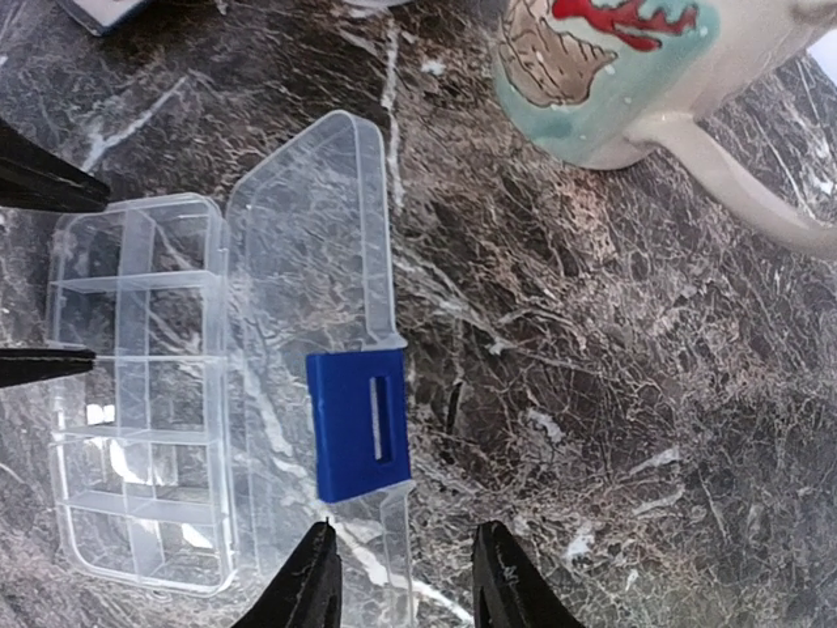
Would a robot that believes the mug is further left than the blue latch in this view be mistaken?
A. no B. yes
B.
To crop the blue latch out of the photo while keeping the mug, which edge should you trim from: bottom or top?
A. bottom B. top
A.
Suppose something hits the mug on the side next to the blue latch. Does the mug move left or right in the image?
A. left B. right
B.
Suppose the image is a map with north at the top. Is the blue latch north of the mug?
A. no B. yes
A.
